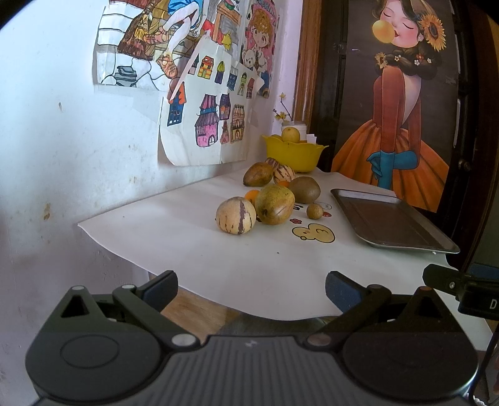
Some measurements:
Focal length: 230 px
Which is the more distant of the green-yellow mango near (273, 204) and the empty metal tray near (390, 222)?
The empty metal tray.
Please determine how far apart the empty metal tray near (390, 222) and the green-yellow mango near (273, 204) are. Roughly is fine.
Approximately 10 in.
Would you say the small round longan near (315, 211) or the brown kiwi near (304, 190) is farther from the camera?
The brown kiwi.
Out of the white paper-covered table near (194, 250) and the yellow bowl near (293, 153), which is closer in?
The white paper-covered table.
